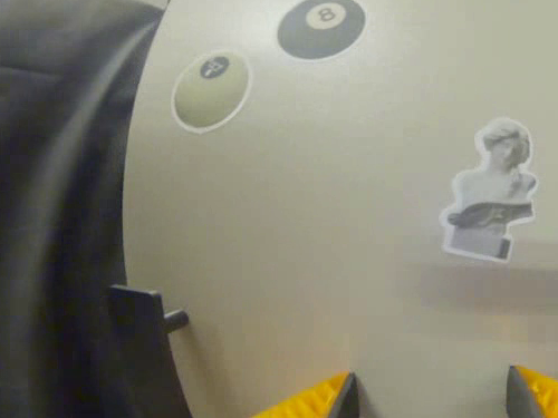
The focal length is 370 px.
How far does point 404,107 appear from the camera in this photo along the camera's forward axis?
134 mm

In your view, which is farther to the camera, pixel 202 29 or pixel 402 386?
pixel 202 29

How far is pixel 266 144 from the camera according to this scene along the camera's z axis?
15.5cm

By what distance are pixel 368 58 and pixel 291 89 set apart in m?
0.04

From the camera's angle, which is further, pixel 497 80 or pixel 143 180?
pixel 143 180

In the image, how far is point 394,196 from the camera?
0.13 m

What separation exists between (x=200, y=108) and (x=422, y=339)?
15.3 centimetres

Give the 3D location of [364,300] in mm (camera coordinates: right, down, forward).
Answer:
(32, 41, 135)

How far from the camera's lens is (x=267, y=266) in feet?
0.49

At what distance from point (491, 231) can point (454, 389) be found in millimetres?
77

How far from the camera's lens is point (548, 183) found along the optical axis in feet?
0.36

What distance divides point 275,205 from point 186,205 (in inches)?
1.78

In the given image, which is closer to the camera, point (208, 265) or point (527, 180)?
point (527, 180)

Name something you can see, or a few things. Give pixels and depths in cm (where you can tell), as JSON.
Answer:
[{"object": "bust", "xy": [489, 191], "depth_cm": 11.9}, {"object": "dark handle", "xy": [144, 340]}, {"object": "pale cabinet door", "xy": [421, 152], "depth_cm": 13.0}]

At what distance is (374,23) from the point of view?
0.467 ft

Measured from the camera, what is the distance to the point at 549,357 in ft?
0.34

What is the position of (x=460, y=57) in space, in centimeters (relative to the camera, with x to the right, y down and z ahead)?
(6.8, -7.5, 12.7)

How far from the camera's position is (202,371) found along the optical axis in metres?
0.16
